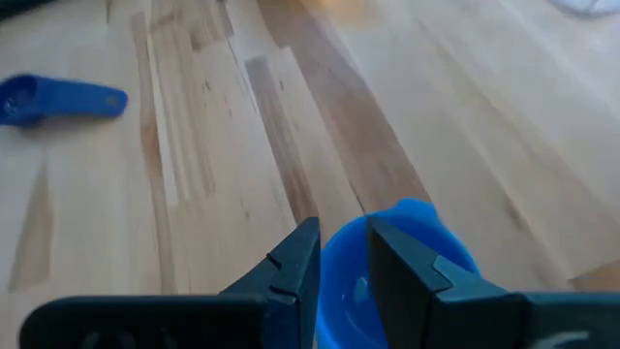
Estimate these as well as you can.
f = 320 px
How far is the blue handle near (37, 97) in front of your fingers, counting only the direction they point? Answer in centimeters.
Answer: The blue handle near (37, 97) is 18.8 centimeters ahead.
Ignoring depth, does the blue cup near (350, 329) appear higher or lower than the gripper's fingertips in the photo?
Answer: In the photo, the blue cup near (350, 329) appears lower than the gripper's fingertips.
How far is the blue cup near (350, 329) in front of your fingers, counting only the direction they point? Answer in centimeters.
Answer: The blue cup near (350, 329) is 3.4 centimeters ahead.
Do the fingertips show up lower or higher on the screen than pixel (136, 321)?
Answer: The fingertips are higher in the image.
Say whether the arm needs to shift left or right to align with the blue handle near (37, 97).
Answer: Hmm, left.
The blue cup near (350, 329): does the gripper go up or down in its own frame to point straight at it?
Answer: Shift down.
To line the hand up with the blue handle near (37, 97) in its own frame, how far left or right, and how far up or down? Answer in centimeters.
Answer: It's 26.0 centimeters left and 2.4 centimeters up.
